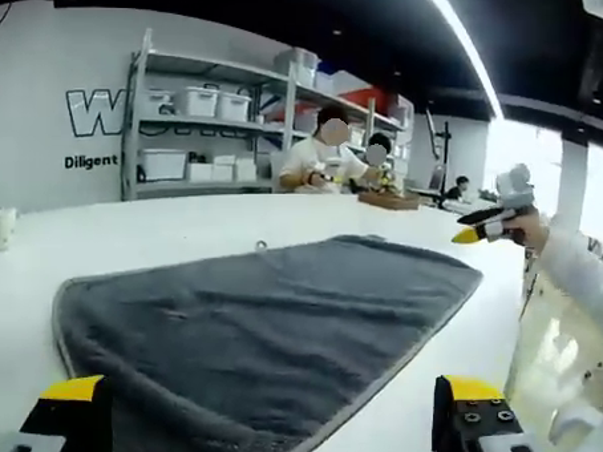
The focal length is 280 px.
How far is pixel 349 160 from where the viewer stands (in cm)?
197.4

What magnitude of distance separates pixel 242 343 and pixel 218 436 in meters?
0.11

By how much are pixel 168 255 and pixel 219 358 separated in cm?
29.3

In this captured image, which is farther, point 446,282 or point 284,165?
point 284,165

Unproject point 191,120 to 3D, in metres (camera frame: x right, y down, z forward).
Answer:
(-0.848, -0.869, 2.025)

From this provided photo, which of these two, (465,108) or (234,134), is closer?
(234,134)

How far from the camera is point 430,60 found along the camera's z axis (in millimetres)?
3483

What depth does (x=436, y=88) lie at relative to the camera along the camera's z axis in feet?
14.69

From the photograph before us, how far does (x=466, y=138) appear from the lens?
17.905 feet

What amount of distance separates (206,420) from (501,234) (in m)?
0.52

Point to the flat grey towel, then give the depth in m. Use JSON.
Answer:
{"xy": [263, 351], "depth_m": 0.233}

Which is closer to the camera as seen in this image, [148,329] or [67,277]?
[148,329]

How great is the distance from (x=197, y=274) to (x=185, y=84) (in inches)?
109.94

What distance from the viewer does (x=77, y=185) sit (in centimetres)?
195.7

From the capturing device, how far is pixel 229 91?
9.427 feet

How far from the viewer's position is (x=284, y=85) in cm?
290.9

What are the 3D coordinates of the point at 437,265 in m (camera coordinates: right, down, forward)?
(0.296, 0.076, 0.553)

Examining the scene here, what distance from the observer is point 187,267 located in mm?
388
